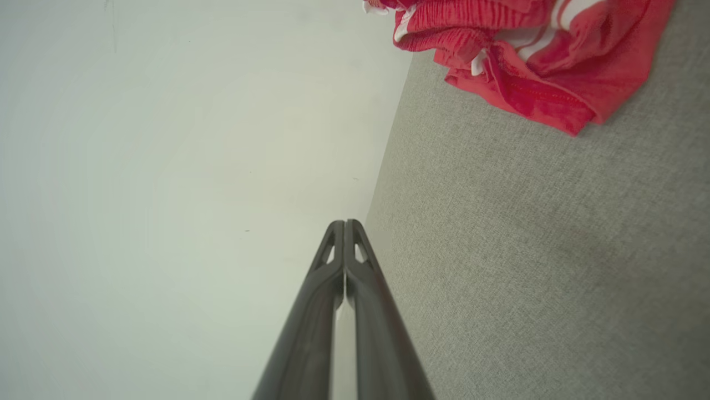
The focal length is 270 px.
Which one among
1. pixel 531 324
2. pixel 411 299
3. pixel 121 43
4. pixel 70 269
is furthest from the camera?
pixel 70 269

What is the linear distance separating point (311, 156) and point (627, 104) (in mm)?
539

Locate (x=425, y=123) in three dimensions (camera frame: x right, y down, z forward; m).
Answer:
(0.086, -0.090, 0.324)

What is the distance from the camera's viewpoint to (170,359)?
89.0 centimetres

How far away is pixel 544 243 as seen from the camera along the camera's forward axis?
0.157 m

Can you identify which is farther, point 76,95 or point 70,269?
point 70,269

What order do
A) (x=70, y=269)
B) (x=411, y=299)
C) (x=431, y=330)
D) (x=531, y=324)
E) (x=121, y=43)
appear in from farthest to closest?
(x=70, y=269), (x=121, y=43), (x=411, y=299), (x=431, y=330), (x=531, y=324)

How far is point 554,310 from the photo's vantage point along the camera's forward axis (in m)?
0.148

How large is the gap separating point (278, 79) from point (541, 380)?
1.879ft

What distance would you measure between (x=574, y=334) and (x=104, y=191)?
843 millimetres

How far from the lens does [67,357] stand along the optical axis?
850 millimetres

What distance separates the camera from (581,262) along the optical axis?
0.450 feet

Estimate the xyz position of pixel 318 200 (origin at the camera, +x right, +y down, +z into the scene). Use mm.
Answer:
(-86, 5, 663)

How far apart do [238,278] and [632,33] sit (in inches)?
32.74

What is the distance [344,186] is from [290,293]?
1.222 ft

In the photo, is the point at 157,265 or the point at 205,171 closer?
the point at 205,171

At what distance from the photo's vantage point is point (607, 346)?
0.398 feet

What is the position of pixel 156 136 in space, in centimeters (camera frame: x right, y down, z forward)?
(-41.6, -13.2, 56.8)

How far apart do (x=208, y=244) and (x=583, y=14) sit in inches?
30.50

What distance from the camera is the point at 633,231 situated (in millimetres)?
117

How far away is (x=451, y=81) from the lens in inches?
10.34

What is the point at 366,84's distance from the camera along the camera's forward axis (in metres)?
0.550

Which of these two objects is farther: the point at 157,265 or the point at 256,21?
the point at 157,265
